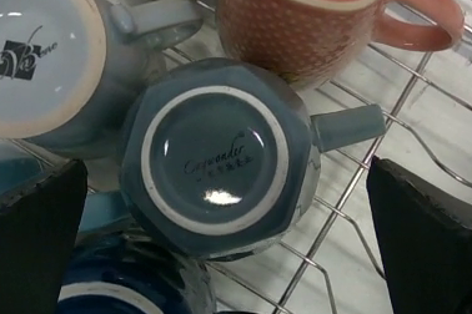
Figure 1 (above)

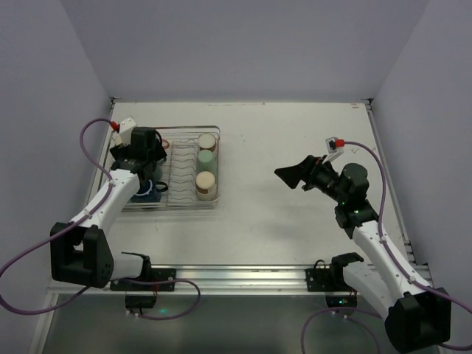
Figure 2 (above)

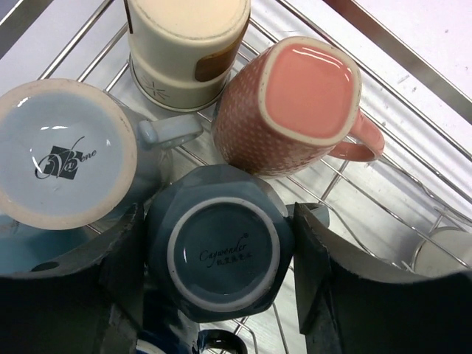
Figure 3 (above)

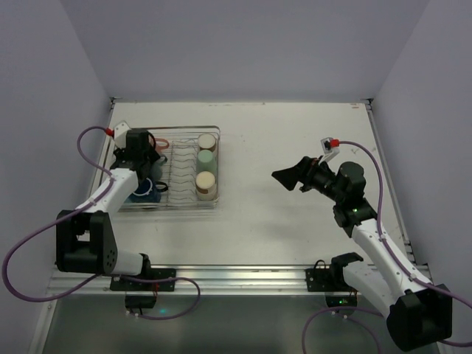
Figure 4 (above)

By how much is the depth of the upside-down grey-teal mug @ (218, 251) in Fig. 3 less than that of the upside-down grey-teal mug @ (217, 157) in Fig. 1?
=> 36 millimetres.
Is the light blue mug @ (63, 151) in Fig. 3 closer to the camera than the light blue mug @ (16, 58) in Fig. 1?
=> Yes.
